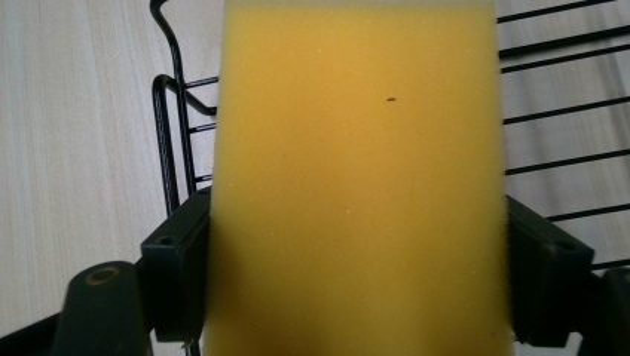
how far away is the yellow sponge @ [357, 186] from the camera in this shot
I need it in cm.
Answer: approximately 6.4 centimetres
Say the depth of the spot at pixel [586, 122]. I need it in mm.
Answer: approximately 140 millimetres
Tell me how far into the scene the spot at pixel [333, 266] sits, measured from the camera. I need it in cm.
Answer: approximately 6.4 centimetres
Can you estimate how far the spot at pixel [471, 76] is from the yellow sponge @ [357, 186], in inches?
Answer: approximately 1.3 inches
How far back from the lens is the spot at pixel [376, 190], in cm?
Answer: approximately 6.4 centimetres
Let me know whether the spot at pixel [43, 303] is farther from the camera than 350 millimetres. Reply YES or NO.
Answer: NO
